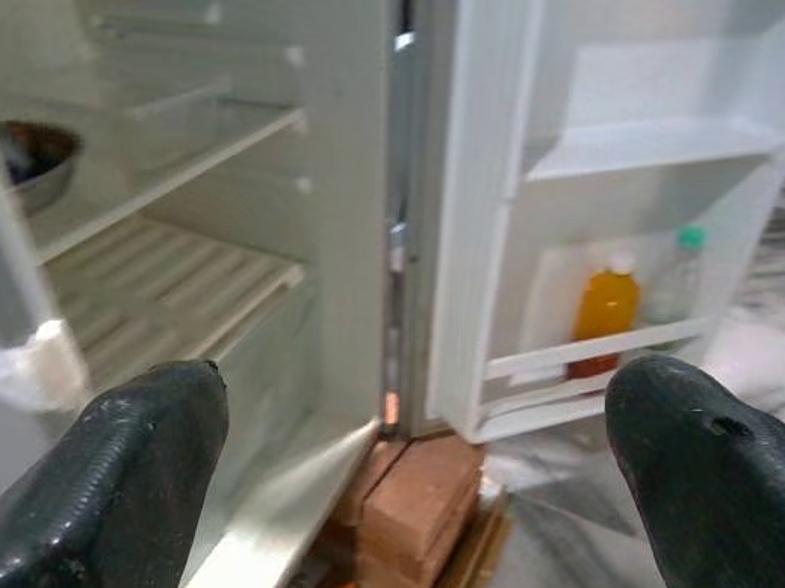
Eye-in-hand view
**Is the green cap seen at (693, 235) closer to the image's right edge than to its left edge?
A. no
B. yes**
B

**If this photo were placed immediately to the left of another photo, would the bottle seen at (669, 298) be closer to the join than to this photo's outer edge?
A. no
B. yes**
B

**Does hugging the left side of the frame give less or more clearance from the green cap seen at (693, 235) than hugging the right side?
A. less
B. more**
B

